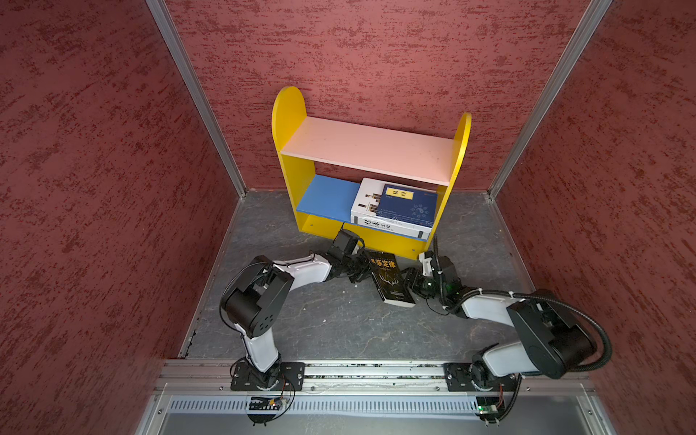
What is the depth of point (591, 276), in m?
0.75
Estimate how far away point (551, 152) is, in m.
0.92
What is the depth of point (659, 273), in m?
0.59
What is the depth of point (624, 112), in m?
0.67
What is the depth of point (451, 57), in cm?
83.1
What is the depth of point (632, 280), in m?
0.65
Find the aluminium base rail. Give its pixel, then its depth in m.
(372, 389), 0.742 m
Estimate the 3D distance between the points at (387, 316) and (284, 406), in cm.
38.4
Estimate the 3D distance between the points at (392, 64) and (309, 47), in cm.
26.6
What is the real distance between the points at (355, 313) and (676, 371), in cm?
75.3
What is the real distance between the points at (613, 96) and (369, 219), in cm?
75.6
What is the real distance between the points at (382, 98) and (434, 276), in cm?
62.8
